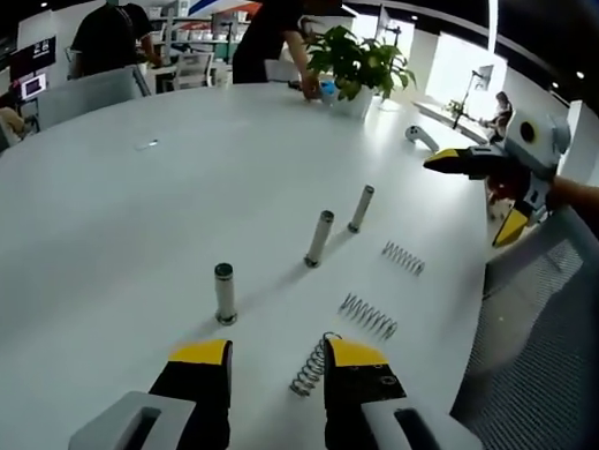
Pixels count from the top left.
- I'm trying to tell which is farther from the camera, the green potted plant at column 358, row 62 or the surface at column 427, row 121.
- The surface at column 427, row 121
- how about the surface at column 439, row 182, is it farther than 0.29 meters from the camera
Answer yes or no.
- Yes
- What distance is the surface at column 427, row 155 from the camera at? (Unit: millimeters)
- Around 640 millimeters
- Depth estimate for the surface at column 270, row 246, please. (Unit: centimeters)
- Around 24.0 centimeters
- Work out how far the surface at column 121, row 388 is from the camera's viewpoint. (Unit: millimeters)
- Around 103 millimeters
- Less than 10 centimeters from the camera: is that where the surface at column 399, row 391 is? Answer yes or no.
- Yes
